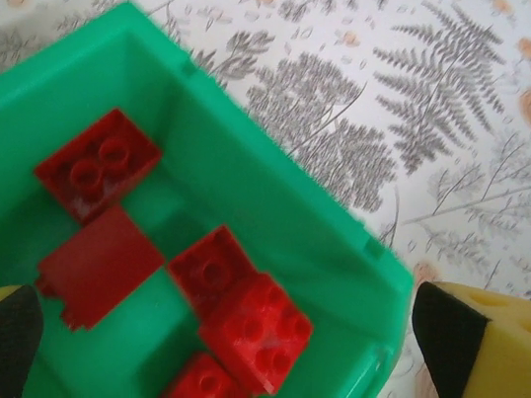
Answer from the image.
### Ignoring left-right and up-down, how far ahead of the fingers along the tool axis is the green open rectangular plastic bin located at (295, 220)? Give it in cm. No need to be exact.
approximately 5 cm

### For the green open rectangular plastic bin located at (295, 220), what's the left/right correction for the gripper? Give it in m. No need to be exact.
right 0.03 m

